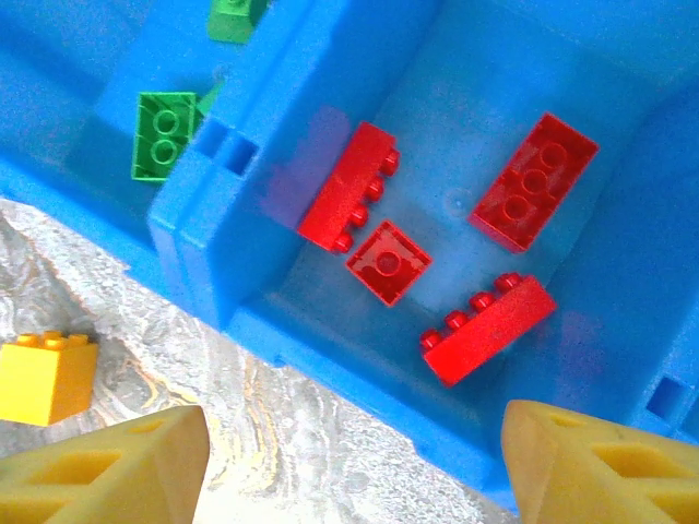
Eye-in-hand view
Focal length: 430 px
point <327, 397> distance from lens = 9 in
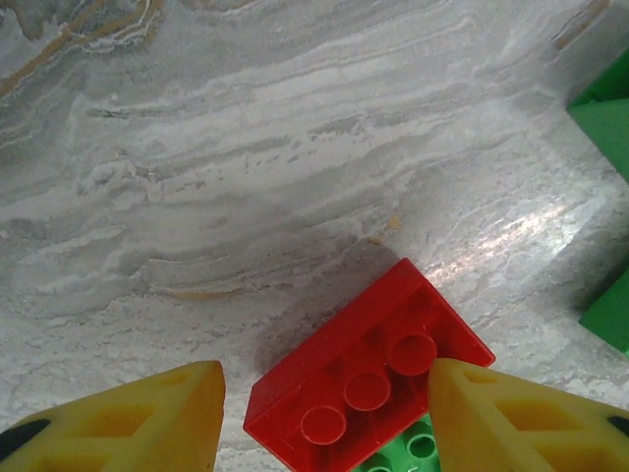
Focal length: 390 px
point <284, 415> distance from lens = 4 in
